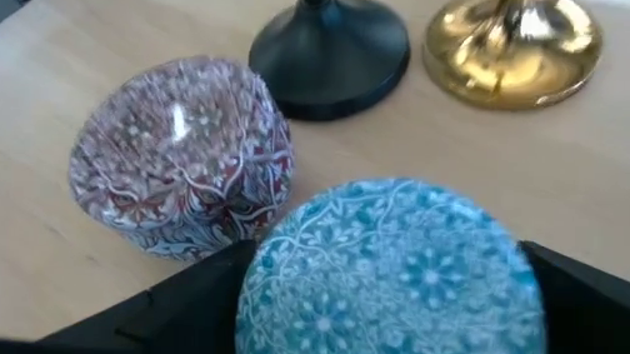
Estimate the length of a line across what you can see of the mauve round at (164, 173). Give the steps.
True span ≈ 5.7 cm
Endpoints: (91, 217), (277, 108)
Apparent span = √((277 − 91)² + (217 − 108)²) = 216 px
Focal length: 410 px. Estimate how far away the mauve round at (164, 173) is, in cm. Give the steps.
Distance from the camera = focal length × true span ÷ apparent span = 410 × 5.7 ÷ 216 = 10.8 cm
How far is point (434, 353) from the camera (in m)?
0.072
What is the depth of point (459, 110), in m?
0.151
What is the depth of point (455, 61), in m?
0.153
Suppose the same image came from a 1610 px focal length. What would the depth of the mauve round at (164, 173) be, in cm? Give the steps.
Distance from the camera = focal length × true span ÷ apparent span = 1610 × 5.7 ÷ 216 = 42.5 cm
